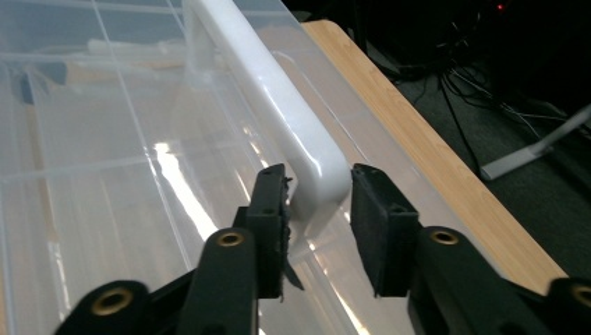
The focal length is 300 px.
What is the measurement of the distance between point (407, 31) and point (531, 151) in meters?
0.821

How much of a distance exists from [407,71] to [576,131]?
96.5 cm

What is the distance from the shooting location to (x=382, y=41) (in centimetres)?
161.1

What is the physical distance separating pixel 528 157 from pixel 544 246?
435mm

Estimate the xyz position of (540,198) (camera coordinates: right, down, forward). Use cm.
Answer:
(107.7, 13.8, 132.1)

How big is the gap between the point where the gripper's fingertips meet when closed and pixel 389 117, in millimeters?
378

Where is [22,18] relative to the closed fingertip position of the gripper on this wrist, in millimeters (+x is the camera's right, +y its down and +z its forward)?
(-229, -127, 133)

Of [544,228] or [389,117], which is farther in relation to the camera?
[544,228]

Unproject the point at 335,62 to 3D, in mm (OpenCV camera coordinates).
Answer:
(67, -176, 506)

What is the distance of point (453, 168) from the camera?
0.426 metres

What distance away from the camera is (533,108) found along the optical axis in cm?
163.8

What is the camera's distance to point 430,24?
1.395m

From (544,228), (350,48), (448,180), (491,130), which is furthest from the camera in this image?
(491,130)

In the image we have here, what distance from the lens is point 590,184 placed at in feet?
4.660

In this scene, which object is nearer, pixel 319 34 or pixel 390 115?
pixel 390 115

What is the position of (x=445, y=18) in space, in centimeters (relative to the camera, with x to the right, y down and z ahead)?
(67.1, -66.2, 134.2)

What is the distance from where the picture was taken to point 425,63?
5.011ft

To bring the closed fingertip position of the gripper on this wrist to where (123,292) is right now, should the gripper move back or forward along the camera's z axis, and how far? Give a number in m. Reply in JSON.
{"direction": "back", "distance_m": 0.056}

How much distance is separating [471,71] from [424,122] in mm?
1606

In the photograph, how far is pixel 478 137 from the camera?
1.468 meters

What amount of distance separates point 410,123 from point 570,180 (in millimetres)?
1477

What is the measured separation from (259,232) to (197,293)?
24 mm

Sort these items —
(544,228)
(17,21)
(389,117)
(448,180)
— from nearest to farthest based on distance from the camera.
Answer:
1. (17,21)
2. (448,180)
3. (389,117)
4. (544,228)

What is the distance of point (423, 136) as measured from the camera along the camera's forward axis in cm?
44.9

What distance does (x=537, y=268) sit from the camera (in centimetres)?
36.2

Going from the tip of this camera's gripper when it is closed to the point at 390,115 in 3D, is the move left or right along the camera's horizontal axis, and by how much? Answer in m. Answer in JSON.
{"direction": "right", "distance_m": 0.137}

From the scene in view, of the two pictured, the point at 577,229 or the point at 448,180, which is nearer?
the point at 448,180
